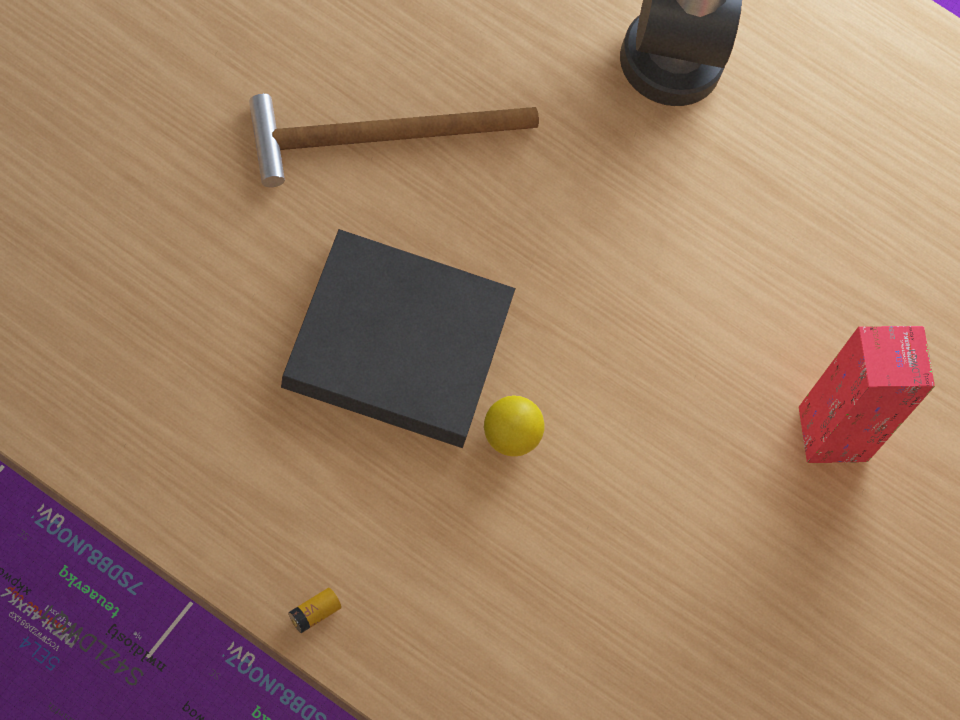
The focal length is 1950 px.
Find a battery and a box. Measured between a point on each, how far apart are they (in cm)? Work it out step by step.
Battery: pixel (315, 610), depth: about 202.4 cm
Box: pixel (398, 338), depth: about 215.6 cm
Difference across the image: about 29.6 cm
Depth difference = 215.6 - 202.4 = 13.2 cm
Straight-line distance = sqrt(difference across the image^2 + depth difference^2) = sqrt(29.6^2 + 13.2^2) = 32.4 cm
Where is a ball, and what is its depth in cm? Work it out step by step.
Pixel: (514, 426)
Edges: (484, 426), (544, 426)
Size in pixels = 544 - 484 = 60 px
Physical size: about 6.5 cm
Distance from the camera = focal length * physical size / size in pixels = 1950 * 6.5 / 60 = 211.2 cm
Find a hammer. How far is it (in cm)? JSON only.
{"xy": [368, 131], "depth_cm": 227.1}
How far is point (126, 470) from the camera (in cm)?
208.5
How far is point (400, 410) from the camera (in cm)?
212.1
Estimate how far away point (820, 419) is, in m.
2.15
